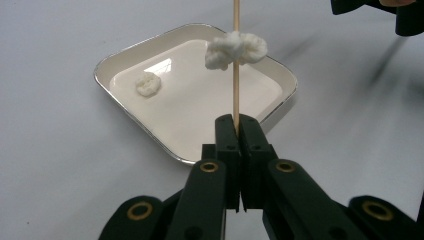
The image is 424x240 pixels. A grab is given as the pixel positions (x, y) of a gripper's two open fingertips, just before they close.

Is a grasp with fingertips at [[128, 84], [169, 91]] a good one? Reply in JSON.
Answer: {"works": true}

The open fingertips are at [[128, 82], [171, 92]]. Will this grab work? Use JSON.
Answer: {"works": true}

